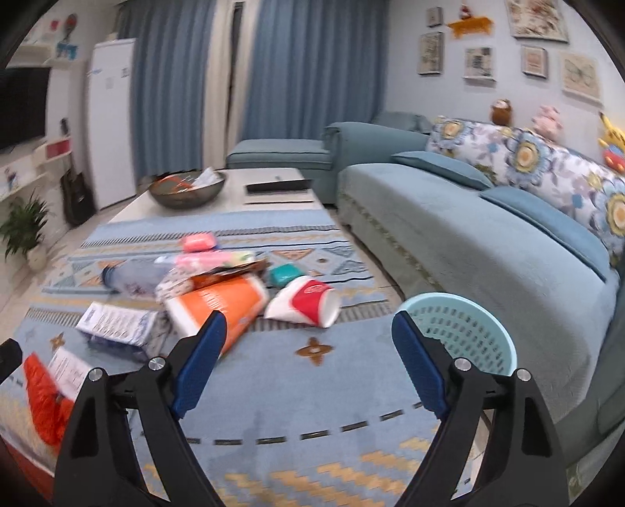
The segment joining the dark bowl at (188, 191) and the blue patterned rug at (313, 410) has a length of 23.5 inches.
The segment joining the surface at (143, 299) and the teal sofa at (488, 249) has a length of 30.0 inches.
In this photo, of the teal sofa at (488, 249) and the red-and-white cup at (309, 302), the more distant one is the teal sofa.
